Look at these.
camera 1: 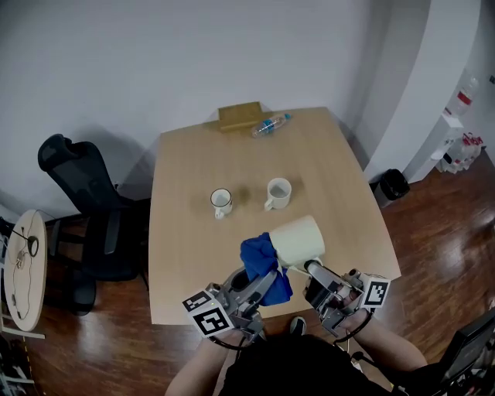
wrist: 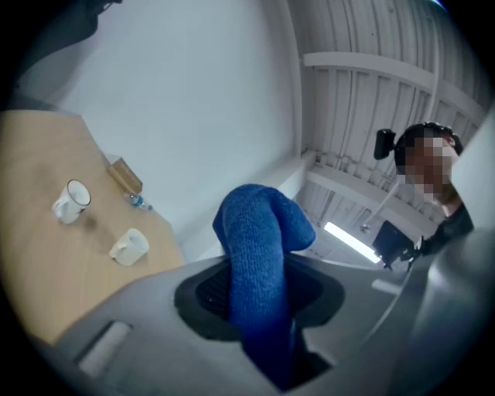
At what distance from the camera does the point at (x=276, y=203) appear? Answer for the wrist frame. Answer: 0.097 m
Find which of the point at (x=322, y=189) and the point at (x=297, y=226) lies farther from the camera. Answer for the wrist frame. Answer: the point at (x=322, y=189)
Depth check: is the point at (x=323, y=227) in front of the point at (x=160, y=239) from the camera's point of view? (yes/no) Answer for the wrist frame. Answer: no
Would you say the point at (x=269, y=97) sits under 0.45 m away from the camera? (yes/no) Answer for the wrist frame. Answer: no
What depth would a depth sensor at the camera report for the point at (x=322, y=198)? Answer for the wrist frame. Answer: 2.203 m
